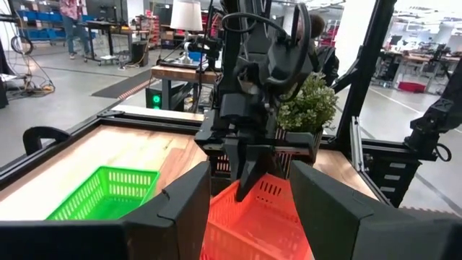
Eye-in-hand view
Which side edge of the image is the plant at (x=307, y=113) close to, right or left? Right
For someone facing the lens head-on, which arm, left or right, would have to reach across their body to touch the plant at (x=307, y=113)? Right
